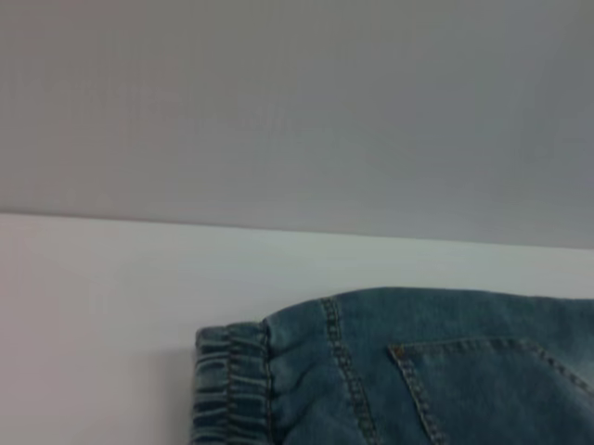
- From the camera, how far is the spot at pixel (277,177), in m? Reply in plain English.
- Looking through the camera, the spot at pixel (277,177) is about 0.432 meters away.
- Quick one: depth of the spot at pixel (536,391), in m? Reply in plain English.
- The estimated depth of the spot at pixel (536,391) from the camera is 0.354 meters.
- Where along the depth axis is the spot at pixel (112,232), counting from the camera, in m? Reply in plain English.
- The distance from the camera to the spot at pixel (112,232) is 0.431 meters.
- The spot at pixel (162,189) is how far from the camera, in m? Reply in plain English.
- The depth of the spot at pixel (162,189) is 0.427 meters.
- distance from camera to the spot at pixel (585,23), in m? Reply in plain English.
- The z-distance from the camera to the spot at pixel (585,23) is 0.388 meters.
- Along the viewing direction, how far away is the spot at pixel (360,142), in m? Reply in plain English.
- The range from the camera to the spot at pixel (360,142) is 0.421 meters.
